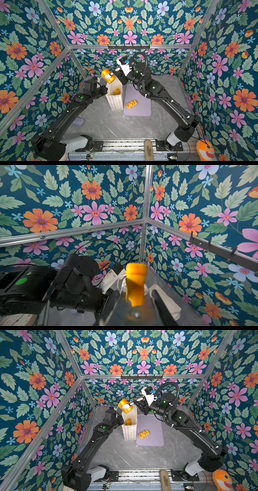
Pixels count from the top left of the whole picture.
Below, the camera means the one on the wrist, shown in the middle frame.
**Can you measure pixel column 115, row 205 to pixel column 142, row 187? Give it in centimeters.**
24.0 centimeters

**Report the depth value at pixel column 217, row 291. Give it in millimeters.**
447 millimeters

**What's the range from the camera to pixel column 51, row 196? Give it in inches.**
16.1 inches

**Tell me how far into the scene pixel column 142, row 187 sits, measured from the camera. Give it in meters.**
0.642 meters

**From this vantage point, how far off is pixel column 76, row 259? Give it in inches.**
7.7 inches

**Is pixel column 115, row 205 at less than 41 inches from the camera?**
yep

